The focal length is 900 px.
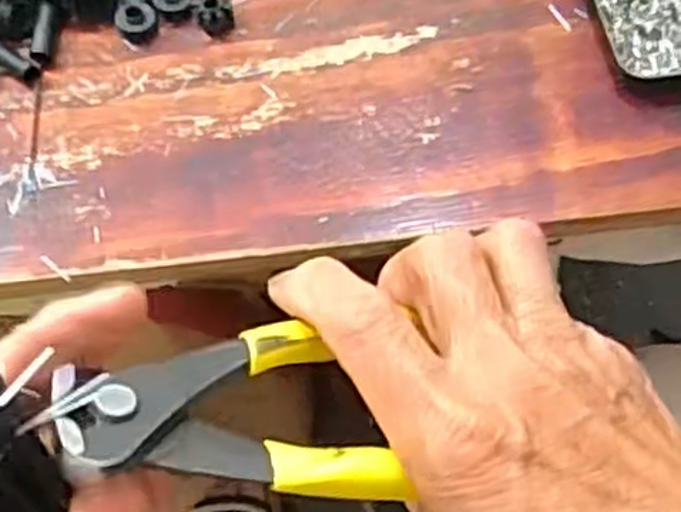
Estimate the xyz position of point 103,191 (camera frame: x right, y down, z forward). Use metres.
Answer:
(-0.106, -0.028, 0.422)

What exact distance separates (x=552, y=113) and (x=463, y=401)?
0.751ft

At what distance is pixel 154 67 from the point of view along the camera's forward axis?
0.45 metres

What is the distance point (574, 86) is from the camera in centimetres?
41.7

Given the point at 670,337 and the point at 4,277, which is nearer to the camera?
the point at 4,277

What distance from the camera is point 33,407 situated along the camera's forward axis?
218 millimetres

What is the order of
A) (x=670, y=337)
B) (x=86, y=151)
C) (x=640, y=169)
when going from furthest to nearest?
1. (x=670, y=337)
2. (x=86, y=151)
3. (x=640, y=169)

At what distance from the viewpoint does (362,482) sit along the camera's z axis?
22.9cm

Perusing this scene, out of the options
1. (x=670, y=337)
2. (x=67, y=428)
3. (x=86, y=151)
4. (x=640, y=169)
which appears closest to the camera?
(x=67, y=428)

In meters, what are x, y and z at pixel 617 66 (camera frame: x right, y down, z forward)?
(0.130, -0.089, 0.418)

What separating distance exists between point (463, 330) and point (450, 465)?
0.04 meters

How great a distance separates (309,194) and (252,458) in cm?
19.3

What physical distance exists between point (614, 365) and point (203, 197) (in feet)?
0.74

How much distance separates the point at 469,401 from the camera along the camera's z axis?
0.22 meters

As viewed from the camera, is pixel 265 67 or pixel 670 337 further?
pixel 670 337

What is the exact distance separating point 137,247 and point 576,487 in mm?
248

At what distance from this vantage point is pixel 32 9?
1.518 ft

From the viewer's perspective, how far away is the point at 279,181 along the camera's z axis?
0.41m

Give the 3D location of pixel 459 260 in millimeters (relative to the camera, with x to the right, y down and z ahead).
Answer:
(33, 1, 249)

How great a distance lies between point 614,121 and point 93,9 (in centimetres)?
26.0

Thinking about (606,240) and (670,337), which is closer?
(606,240)

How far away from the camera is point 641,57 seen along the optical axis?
417 millimetres

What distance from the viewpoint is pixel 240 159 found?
422 mm
